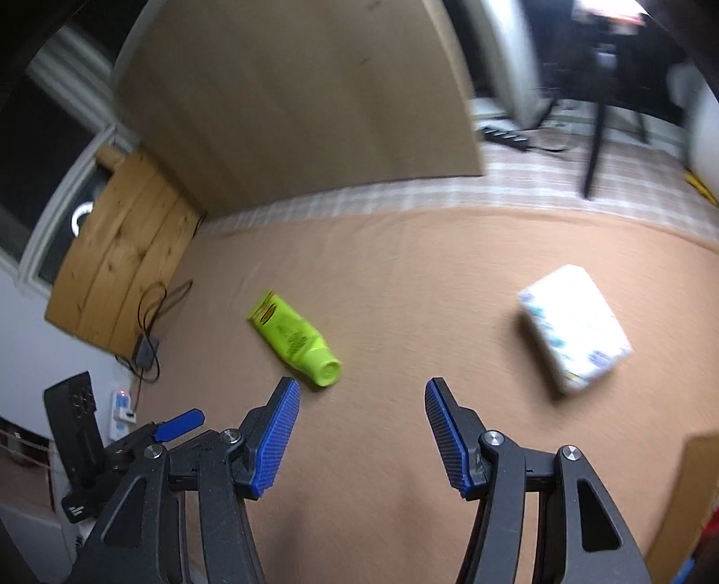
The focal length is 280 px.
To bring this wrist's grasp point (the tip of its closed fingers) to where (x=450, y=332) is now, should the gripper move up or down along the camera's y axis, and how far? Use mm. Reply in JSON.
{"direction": "up", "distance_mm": 21}

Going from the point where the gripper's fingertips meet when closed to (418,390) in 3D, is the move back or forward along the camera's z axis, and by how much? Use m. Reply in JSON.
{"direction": "forward", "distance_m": 0.069}

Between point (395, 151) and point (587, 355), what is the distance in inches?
10.59

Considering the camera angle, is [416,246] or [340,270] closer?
[416,246]

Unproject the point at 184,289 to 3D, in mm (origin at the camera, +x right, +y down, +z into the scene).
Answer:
(-349, -43, 467)

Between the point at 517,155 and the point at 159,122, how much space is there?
57.3 centimetres

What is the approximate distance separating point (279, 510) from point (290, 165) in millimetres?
416

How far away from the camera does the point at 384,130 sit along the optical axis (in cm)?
25.0

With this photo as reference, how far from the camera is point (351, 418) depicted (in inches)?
8.38

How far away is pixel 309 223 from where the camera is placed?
1.133 ft

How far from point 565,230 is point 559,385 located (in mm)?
133

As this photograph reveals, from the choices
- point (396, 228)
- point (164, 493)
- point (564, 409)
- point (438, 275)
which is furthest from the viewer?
point (396, 228)

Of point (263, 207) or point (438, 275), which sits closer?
point (438, 275)

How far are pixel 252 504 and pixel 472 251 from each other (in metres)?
0.323

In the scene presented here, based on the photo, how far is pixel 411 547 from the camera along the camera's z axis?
5.73 inches

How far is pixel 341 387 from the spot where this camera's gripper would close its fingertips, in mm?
104

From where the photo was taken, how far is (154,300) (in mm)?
494

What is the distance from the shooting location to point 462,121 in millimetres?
207

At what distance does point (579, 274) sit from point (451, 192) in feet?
0.534

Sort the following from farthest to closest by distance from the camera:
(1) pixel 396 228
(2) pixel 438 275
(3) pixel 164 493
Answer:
1. (1) pixel 396 228
2. (2) pixel 438 275
3. (3) pixel 164 493

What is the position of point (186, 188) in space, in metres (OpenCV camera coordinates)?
(-0.406, -0.287, 0.506)

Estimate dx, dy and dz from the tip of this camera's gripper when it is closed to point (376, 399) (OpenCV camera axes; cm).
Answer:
(1.1, 3.2, 8.1)

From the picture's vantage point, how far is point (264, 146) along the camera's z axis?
322 mm

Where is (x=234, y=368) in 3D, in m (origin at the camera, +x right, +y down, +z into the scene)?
(-0.151, 0.068, 0.303)

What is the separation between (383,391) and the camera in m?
0.210

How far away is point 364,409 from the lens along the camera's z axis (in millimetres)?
211

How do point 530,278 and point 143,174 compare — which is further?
point 143,174
